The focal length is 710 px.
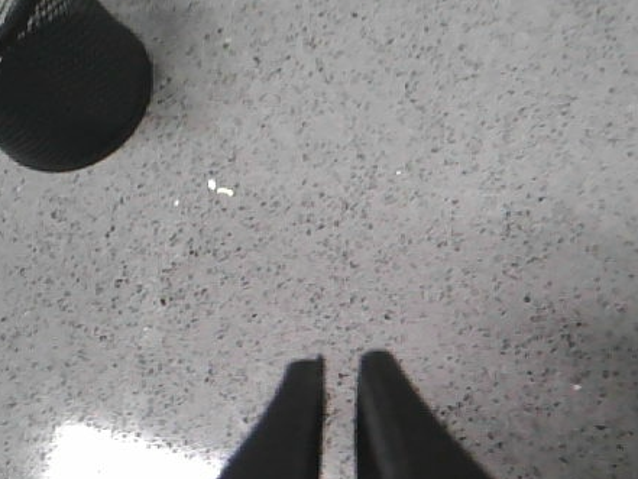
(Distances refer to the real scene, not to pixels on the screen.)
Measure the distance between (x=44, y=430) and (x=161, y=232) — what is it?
0.095 meters

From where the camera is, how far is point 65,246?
0.325 meters

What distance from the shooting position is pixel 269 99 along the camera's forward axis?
32.4 cm

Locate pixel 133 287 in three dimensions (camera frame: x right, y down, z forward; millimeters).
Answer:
(-81, 21, 314)

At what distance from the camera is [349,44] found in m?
0.323

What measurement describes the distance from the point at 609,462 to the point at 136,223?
217 millimetres

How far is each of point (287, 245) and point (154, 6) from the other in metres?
0.141

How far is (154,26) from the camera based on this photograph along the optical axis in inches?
13.60

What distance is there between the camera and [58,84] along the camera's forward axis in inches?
10.92

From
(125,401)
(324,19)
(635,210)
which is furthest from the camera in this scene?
(324,19)

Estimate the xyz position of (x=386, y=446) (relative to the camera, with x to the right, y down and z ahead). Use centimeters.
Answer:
(0.9, 2.6, 9.0)

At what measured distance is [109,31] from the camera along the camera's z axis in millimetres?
304

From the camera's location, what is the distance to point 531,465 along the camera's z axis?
0.867 feet

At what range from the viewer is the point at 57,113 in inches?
11.44

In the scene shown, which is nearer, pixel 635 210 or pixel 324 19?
pixel 635 210

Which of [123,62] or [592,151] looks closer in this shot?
[592,151]

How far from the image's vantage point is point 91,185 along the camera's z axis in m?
0.331

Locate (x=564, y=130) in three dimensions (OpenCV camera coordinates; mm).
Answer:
(103, -45, 293)

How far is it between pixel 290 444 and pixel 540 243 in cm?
21.7

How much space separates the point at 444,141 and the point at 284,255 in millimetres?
85

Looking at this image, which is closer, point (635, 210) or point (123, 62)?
point (635, 210)

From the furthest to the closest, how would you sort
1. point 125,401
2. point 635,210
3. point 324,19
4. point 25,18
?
point 324,19
point 125,401
point 635,210
point 25,18

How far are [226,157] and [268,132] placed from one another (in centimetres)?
2.2
